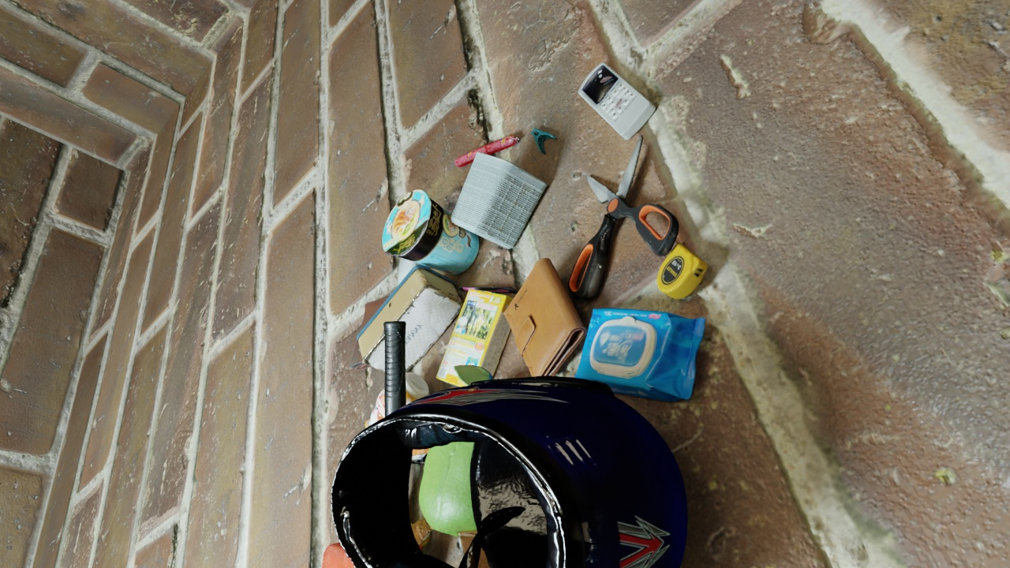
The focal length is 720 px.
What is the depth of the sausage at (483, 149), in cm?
119.3
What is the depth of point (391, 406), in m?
0.98
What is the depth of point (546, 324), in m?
0.90
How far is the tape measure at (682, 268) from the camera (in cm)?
80.4
